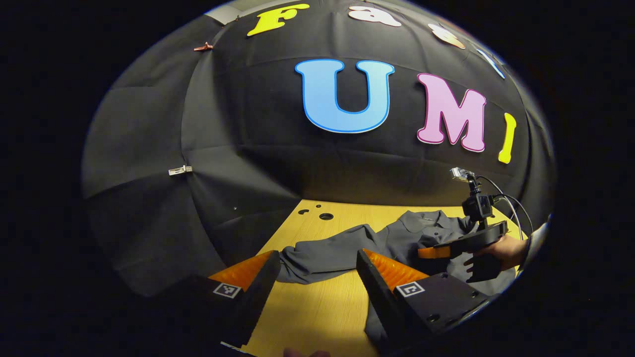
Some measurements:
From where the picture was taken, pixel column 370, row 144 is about 516 millimetres away.
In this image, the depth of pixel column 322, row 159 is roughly 586 millimetres.
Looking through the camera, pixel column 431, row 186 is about 542 millimetres away.
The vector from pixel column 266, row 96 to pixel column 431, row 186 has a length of 768 millimetres.
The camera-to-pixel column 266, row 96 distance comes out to 482 millimetres.
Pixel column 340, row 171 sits 603 millimetres from the camera.
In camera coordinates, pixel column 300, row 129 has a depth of 531 millimetres.
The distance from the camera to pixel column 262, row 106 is 504 millimetres.
